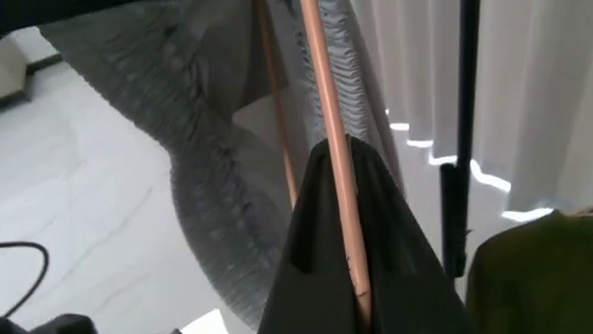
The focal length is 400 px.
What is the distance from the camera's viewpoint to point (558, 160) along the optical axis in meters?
1.272

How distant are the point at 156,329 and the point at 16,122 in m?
2.519

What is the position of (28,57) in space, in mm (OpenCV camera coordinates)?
(-2308, -949, 3420)

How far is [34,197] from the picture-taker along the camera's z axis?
2.224 metres

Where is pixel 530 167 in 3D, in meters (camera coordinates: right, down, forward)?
(0.815, 0.002, 1.345)

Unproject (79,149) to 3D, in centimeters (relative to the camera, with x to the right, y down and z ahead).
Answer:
(-136.3, -11.3, 250.2)

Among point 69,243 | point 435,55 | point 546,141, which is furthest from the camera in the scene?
point 69,243

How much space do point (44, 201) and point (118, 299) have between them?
973mm

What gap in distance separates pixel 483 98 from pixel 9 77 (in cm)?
336.4

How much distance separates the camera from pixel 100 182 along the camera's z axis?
2.181 m

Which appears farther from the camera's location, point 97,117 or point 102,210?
point 97,117

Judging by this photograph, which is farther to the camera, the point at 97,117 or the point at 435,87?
the point at 97,117

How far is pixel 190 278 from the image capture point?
1530mm

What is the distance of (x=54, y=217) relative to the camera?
6.696 feet

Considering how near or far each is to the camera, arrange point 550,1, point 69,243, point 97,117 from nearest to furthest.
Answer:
point 550,1 < point 69,243 < point 97,117

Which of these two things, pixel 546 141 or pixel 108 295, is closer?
pixel 546 141

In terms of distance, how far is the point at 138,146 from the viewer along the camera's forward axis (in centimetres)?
236.8

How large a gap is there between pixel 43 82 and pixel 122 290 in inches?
111.45

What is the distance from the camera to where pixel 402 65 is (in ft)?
5.620

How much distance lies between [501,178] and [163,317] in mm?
1375

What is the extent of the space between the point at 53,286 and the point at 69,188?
69.8 centimetres

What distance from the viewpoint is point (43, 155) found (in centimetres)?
254.3

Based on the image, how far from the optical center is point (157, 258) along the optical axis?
5.428 ft
